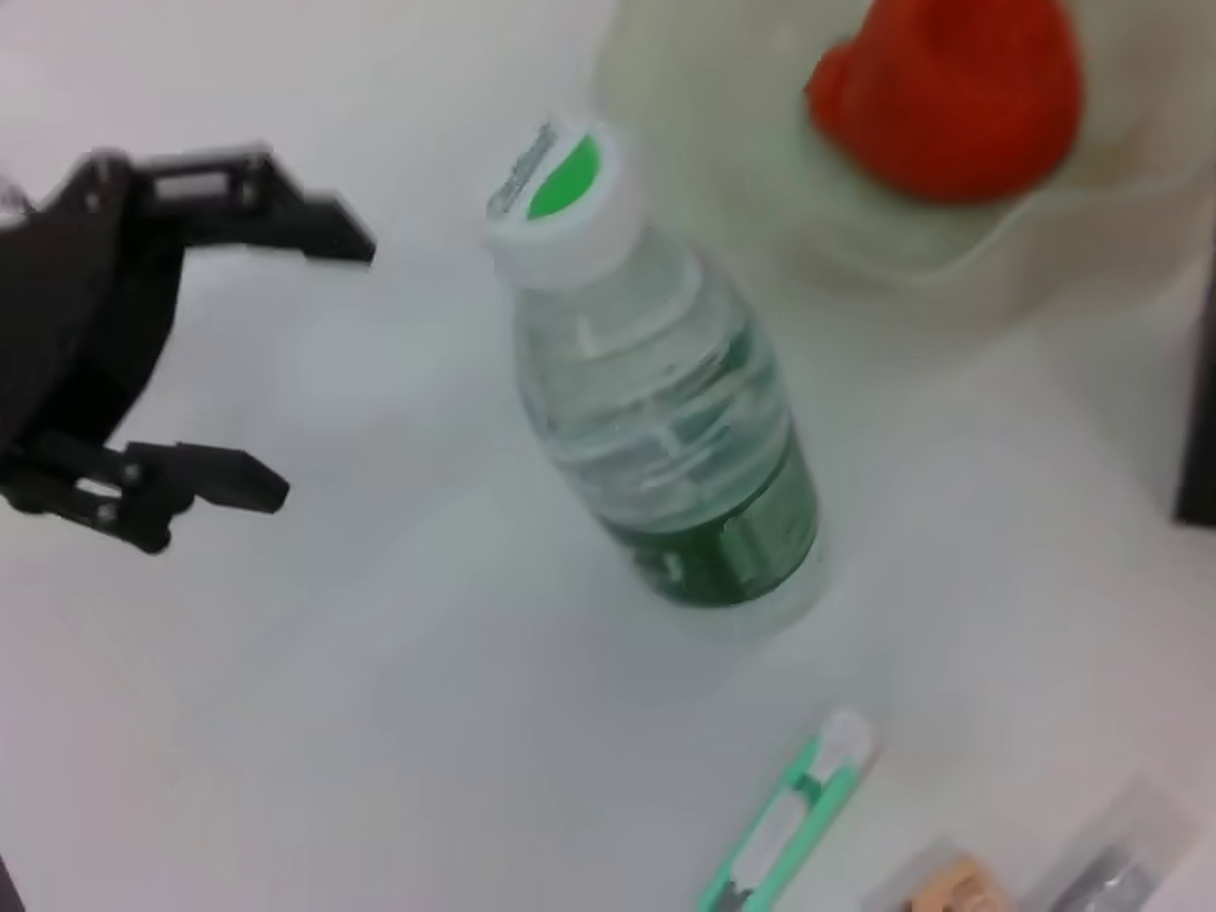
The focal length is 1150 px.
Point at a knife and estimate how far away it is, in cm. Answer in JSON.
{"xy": [779, 825], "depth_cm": 30.8}
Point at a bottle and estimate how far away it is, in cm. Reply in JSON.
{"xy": [656, 420], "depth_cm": 24.4}
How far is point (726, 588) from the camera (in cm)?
30.4
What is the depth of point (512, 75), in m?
0.501
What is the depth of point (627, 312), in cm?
22.8
